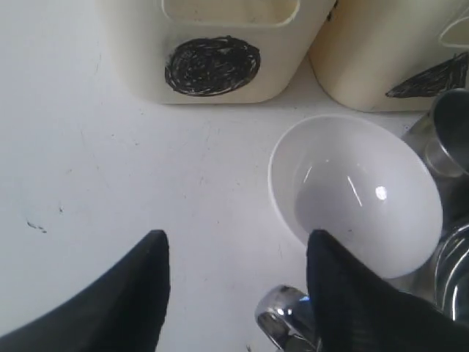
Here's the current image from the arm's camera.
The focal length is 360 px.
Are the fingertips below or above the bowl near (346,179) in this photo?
below
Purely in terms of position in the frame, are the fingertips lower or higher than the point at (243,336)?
higher
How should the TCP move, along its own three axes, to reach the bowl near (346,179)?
right: 8.9 centimetres, down: 4.6 centimetres, forward: 16.8 centimetres
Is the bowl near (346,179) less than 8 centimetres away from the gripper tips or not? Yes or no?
no
